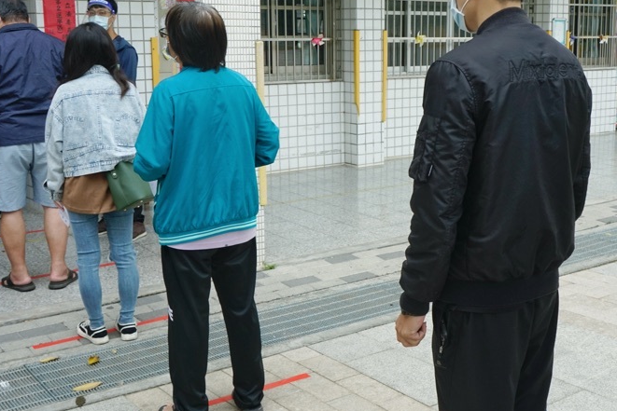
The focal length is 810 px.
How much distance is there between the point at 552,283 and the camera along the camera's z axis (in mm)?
2438

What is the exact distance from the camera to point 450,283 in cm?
234

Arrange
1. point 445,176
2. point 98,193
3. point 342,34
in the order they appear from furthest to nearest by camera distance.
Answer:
point 342,34 > point 98,193 > point 445,176

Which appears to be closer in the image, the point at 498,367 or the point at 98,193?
the point at 498,367

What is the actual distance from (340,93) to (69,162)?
5.99m

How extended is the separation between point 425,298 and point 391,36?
870 centimetres

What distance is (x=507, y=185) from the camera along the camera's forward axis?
2.23m

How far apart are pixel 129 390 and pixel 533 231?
2606 millimetres

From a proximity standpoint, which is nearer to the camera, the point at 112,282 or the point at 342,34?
the point at 112,282

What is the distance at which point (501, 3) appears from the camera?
7.75 ft

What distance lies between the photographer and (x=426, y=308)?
91.4 inches

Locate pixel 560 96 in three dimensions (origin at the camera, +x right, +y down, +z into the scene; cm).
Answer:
(73, -32, 228)

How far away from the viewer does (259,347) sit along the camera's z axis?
12.8 feet

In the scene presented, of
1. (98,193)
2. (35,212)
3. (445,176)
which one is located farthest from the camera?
(35,212)

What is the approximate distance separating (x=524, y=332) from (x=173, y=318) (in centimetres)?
184

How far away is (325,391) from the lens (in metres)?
4.13

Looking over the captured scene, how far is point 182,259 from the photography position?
144 inches

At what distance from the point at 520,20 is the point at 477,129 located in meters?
0.40

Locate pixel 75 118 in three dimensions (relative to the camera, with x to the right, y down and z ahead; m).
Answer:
(-1.22, -0.46, 4.42)

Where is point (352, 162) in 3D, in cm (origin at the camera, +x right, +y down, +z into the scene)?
(56, -54, 1022)

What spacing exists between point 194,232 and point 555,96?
1842mm

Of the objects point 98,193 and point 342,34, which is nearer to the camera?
point 98,193

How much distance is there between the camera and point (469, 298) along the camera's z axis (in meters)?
2.31
